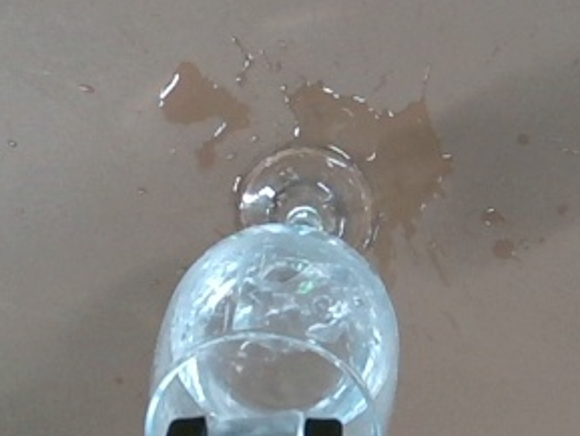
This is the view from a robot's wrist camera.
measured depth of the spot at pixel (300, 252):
29 centimeters
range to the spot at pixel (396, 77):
37 centimeters
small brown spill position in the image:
(344, 125)
